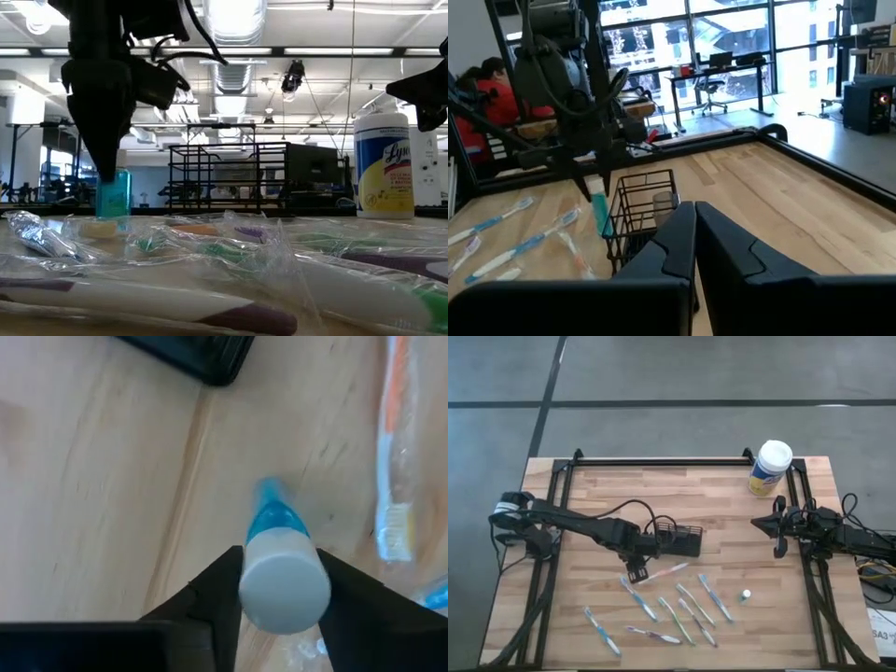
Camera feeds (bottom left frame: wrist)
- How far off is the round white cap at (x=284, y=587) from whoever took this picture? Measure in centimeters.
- The camera is 7.0 cm from the round white cap at (x=284, y=587).
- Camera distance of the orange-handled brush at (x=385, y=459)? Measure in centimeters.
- 14.1 cm or so.
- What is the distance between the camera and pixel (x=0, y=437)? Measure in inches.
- 6.1 in or so.
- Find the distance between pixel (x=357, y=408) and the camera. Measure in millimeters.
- Close to 140 mm.
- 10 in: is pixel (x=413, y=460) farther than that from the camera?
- no
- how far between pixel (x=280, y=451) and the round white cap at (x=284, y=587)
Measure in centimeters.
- Straight line: 9.0 cm.
